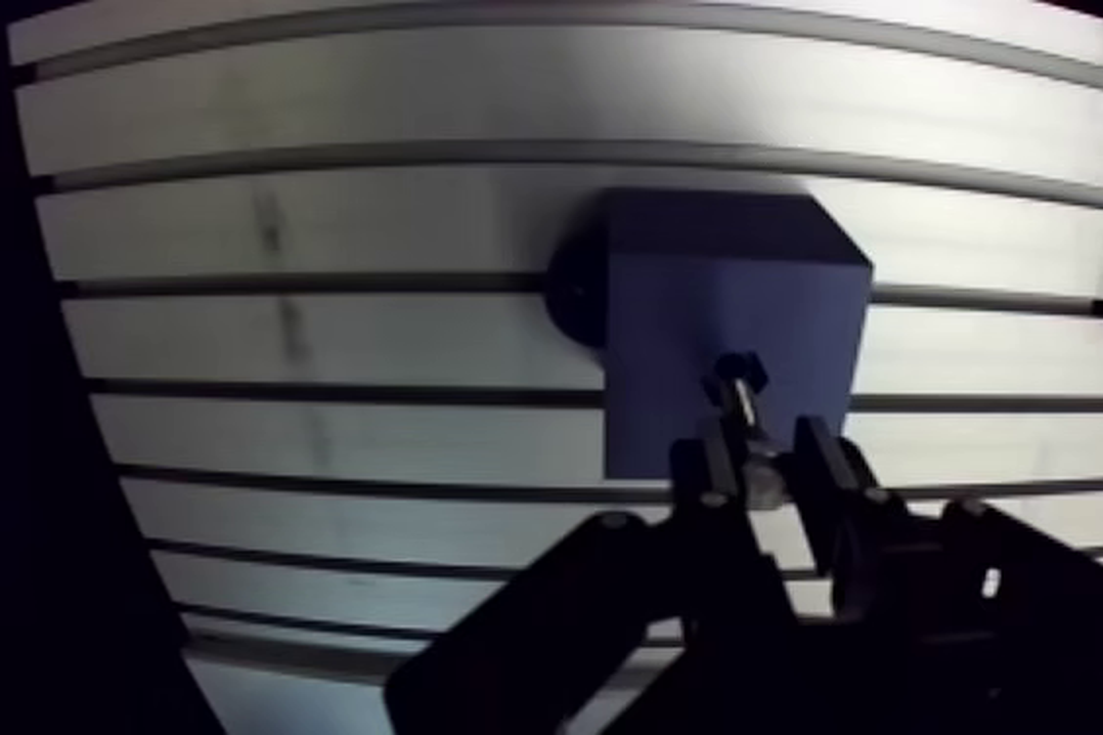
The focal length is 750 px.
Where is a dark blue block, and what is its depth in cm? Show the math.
Position in the image: (736, 266)
Endpoints: (609, 334), (862, 329)
Size in pixels = √((862 - 609)² + (334 - 329)²) = 253 px
Actual size ≈ 7.3 cm
Depth = focal length × actual size / size in pixels = 750 × 7.3 / 253 = 21.6 cm
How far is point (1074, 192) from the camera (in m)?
0.27
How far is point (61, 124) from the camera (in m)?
0.23
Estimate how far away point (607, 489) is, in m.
0.33
